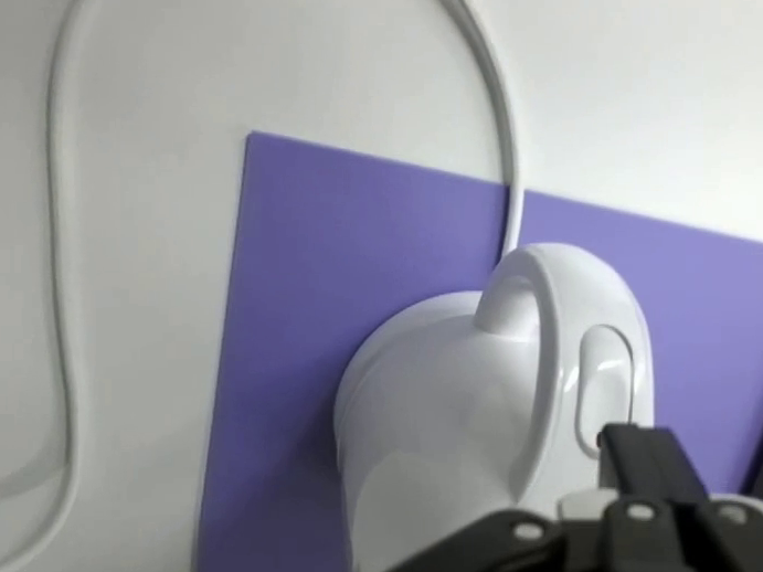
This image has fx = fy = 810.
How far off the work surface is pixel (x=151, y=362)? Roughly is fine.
Its height is 0in.

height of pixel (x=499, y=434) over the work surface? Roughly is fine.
It's 6in up.

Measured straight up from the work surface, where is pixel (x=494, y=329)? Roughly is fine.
It's 3in up.

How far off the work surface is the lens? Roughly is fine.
It's 15in up.

